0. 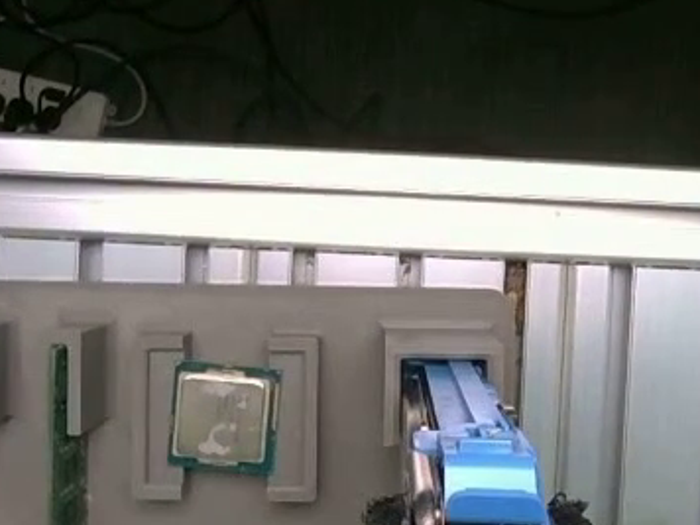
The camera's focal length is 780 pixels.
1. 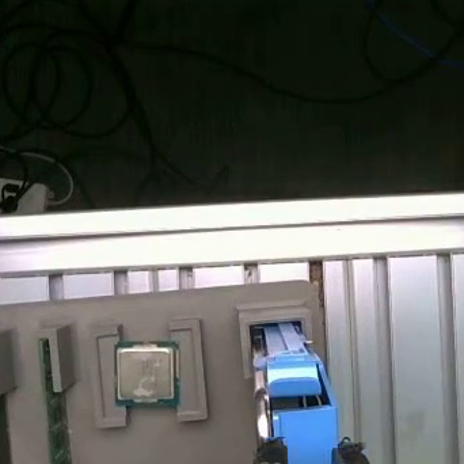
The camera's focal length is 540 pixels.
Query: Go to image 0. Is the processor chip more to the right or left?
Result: left
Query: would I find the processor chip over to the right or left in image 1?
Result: left
